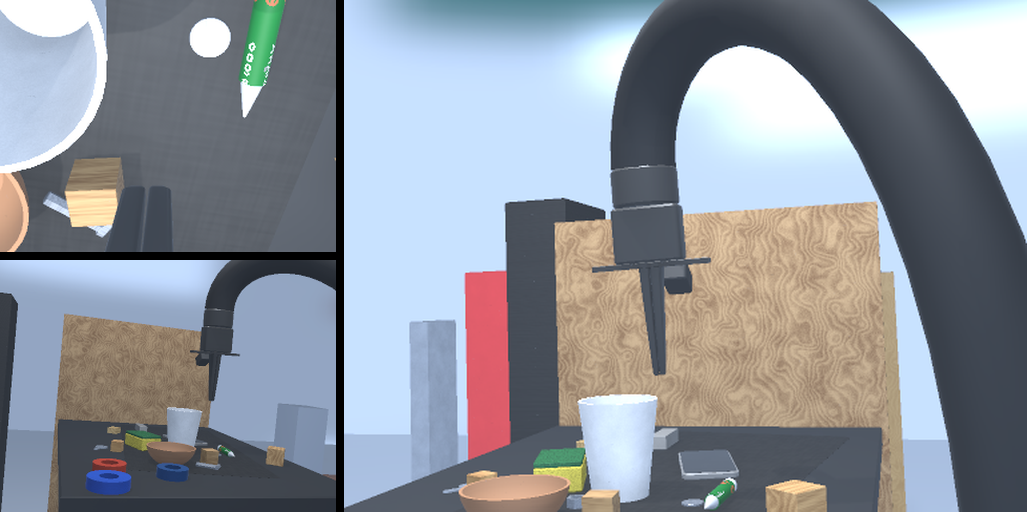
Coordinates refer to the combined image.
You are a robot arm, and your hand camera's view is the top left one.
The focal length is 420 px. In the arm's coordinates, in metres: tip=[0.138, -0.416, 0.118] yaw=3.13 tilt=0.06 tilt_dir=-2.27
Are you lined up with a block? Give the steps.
Block: at (95, 191)
Where the gripper would land: (155, 38)
Gap right in the image: about -0.037 m
Gap up in the image: about -0.081 m
Image right, in the arm's axes = (cos(yaw), sin(yaw)) = (cos(3.13), sin(3.13)) = (-1.000, 0.012)
Image up, in the arm's axes = (-sin(yaw), cos(yaw)) = (-0.012, -1.000)
Move = gap right * image right + gap up * image up = -0.037 * (-1.000, 0.012) + (-0.081) * (-0.012, -1.000) = (0.038, 0.081) m
New position = tip + move = (0.138, -0.416) + (0.038, 0.081) = (0.176, -0.335) m
Length of the move = sqrt(0.038^2 + 0.081^2) = 0.089 m
Lined up (within 0.02 m)? 0.089 >= 0.02, so no
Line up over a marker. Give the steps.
Marker: at (264, 21)
Where the gripper would land: (155, 38)
Gap right in the image: about 0.058 m
Gap up in the image: about 0.013 m
Image right, in the arm's axes = (cos(yaw), sin(yaw)) = (cos(3.13), sin(3.13)) = (-1.000, 0.012)
Image up, in the arm's axes = (-sin(yaw), cos(yaw)) = (-0.012, -1.000)
Move = gap right * image right + gap up * image up = 0.058 * (-1.000, 0.012) + 0.013 * (-0.012, -1.000) = (-0.058, -0.012) m
New position = tip + move = (0.138, -0.416) + (-0.058, -0.012) = (0.080, -0.428) m
Length of the move = sqrt((-0.058)^2 + (-0.012)^2) = 0.059 m
Lined up before moving (within 0.02 m)? 0.059 >= 0.02, so no
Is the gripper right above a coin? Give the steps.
Coin: at (209, 37)
Where the gripper would land: (155, 38)
Gap right in the image: about 0.031 m
Gap up in the image: about 0.000 m
Image right, in the arm's axes = (cos(yaw), sin(yaw)) = (cos(3.13), sin(3.13)) = (-1.000, 0.012)
Image up, in the arm's axes = (-sin(yaw), cos(yaw)) = (-0.012, -1.000)
Move = gap right * image right + gap up * image up = 0.031 * (-1.000, 0.012) + 0.000 * (-0.012, -1.000) = (-0.031, 0.000) m
New position = tip + move = (0.138, -0.416) + (-0.031, 0.000) = (0.107, -0.416) m
Length of the move = sqrt((-0.031)^2 + 0.000^2) = 0.031 m
Lined up (within 0.02 m)? 0.031 >= 0.02, so no
